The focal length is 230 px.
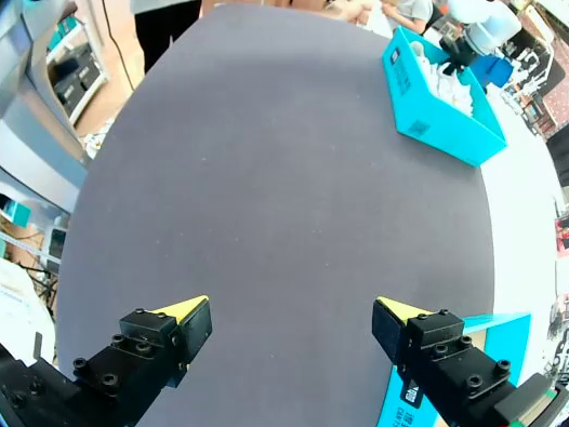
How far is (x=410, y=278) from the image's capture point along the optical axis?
0.354 m

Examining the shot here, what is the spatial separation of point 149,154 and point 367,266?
439mm

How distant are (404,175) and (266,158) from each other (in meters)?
0.280

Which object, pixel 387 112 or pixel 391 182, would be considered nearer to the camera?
pixel 391 182

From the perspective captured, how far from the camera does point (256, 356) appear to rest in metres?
0.287

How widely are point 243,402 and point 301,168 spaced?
0.406m

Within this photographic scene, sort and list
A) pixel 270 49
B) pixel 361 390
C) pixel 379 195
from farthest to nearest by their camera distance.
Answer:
pixel 270 49, pixel 379 195, pixel 361 390

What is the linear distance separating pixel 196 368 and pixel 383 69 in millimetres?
850

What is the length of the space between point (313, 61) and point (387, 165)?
13.74 inches

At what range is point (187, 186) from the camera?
356mm

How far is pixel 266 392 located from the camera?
10.57 inches

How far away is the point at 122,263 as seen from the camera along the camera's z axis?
0.300m

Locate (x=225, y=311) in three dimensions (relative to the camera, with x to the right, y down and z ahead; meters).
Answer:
(-0.087, 0.143, 0.304)

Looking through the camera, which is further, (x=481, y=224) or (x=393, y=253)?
(x=481, y=224)

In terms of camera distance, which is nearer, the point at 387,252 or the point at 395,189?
the point at 387,252

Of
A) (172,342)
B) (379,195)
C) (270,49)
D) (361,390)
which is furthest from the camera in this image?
(270,49)

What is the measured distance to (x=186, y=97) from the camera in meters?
0.417

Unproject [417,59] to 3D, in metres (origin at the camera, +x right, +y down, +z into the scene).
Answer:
(0.302, -0.360, 0.372)

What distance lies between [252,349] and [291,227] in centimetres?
19.9

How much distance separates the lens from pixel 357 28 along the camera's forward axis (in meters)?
0.640

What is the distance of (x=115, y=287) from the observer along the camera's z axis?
0.285 m

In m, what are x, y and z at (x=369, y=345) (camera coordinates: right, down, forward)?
(0.137, 0.216, 0.309)

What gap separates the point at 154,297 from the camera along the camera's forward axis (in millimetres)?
293
